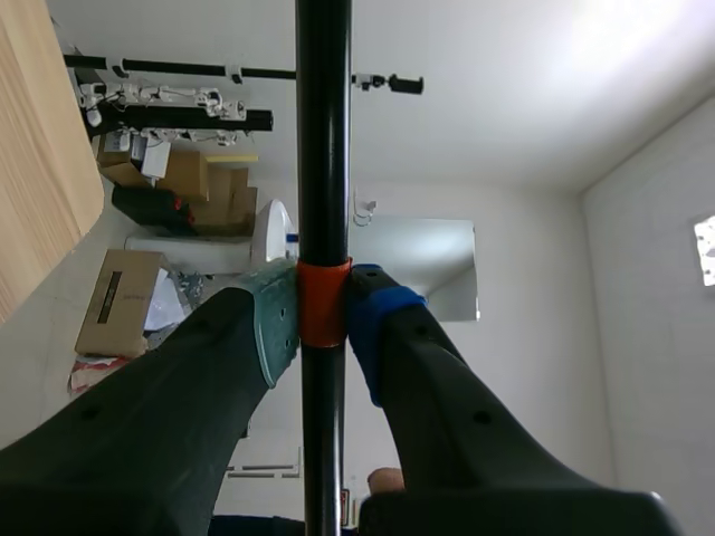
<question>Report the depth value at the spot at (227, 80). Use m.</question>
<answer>approximately 1.71 m</answer>
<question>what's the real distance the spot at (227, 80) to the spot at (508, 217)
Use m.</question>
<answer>approximately 1.68 m</answer>
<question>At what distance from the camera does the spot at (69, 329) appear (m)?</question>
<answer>approximately 1.65 m</answer>
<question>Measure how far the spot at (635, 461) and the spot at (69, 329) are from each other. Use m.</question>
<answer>approximately 2.60 m</answer>
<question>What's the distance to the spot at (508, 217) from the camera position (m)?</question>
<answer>approximately 2.55 m</answer>
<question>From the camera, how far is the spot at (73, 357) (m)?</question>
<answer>approximately 1.67 m</answer>
